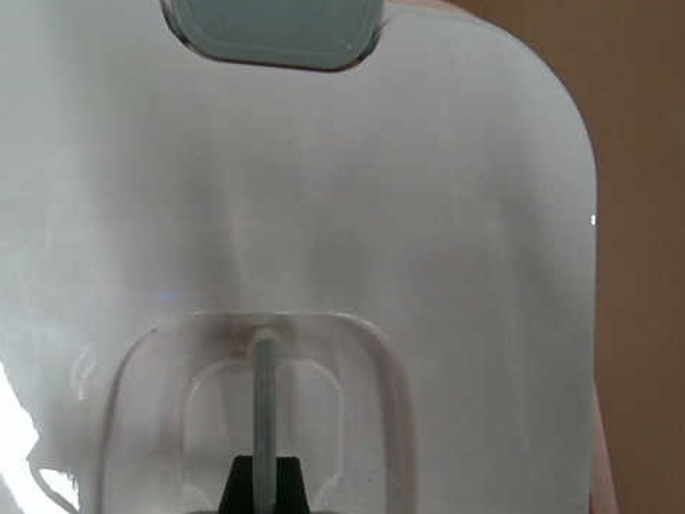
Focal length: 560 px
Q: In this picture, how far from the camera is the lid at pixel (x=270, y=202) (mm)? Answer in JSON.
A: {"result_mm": 180}
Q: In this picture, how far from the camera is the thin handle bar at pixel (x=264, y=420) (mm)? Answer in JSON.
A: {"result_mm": 160}
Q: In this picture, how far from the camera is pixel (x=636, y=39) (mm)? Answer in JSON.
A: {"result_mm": 456}
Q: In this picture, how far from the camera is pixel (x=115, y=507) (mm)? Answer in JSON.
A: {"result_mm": 169}
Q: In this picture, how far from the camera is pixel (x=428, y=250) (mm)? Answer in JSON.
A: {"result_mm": 193}
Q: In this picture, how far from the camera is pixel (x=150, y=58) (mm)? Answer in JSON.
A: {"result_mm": 166}
